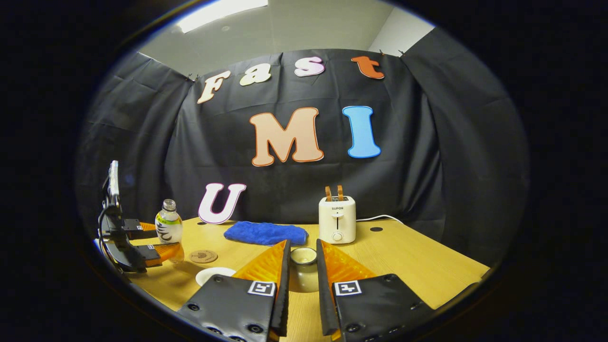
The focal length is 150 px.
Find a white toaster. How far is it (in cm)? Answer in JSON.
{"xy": [336, 210], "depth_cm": 45.5}
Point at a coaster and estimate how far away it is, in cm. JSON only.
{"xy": [203, 255], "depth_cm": 34.3}
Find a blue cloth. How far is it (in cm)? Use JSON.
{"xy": [267, 234], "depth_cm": 53.5}
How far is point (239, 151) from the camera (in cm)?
81.5
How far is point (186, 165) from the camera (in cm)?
86.9
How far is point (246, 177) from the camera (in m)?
0.804
